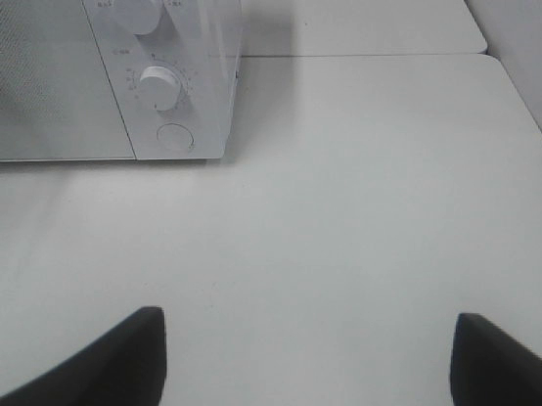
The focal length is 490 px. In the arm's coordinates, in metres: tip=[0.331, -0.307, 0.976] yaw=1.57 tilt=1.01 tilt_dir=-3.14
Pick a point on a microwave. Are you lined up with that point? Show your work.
Microwave: pixel (108, 78)
Going straight down, the gripper lands: below the image
Error right in the image: about -0.177 m
Error up in the image: about 0.321 m
Image right, in the arm's axes = (cos(yaw), sin(yaw)) = (cos(1.57), sin(1.57)) = (0.001, 1.000)
Image up, in the arm's axes = (-sin(yaw), cos(yaw)) = (-1.000, 0.001)
Move = error right * image right + error up * image up = -0.177 * (0.001, 1.000) + 0.321 * (-1.000, 0.001) = (-0.321, -0.177) m
New position = tip + move = (0.331, -0.307) + (-0.321, -0.177) = (0.010, -0.484) m
Distance to move = sqrt((-0.321)^2 + (-0.177)^2) = 0.367 m
Lined up (within 0.02 m)? 0.367 >= 0.02, so no
